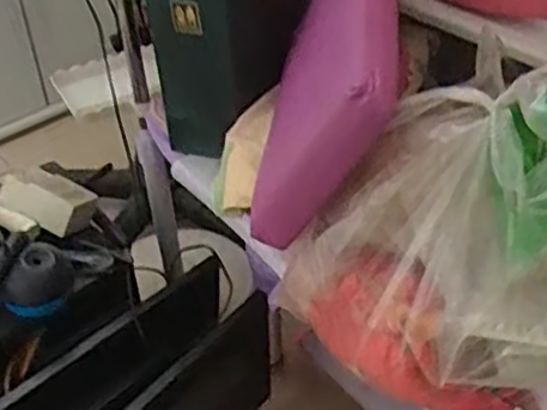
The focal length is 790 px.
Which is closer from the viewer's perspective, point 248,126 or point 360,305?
point 360,305

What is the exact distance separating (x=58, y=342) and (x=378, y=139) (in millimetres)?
620

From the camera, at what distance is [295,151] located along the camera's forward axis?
78.5 centimetres

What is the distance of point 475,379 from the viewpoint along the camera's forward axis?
2.356 ft

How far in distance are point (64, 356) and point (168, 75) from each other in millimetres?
422

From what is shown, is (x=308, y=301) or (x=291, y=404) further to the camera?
(x=291, y=404)

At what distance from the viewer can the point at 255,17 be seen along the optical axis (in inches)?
40.26

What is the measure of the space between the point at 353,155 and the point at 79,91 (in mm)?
742

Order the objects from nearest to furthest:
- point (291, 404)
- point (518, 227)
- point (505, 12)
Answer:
point (518, 227), point (505, 12), point (291, 404)

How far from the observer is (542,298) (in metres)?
0.696

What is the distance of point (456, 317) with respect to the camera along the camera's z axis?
0.708 m

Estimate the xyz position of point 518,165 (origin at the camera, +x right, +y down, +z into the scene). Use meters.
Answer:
(0.208, -0.034, 0.663)

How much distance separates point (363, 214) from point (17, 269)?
53.3cm

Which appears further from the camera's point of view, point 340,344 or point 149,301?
point 149,301

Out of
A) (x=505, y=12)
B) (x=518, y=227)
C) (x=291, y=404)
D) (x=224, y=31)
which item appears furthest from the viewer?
(x=291, y=404)

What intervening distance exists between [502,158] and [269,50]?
1.534 feet

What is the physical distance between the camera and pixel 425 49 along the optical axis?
1.010 metres

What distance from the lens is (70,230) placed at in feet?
3.902

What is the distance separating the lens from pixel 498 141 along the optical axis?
26.80 inches

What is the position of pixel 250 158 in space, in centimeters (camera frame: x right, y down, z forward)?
(-2.6, -5.5, 93.9)

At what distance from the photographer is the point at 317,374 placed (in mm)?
1421

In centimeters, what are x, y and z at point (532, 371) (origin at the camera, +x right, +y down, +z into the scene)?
(23.8, 15.3, 71.8)

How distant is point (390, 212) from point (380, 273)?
6.0 centimetres
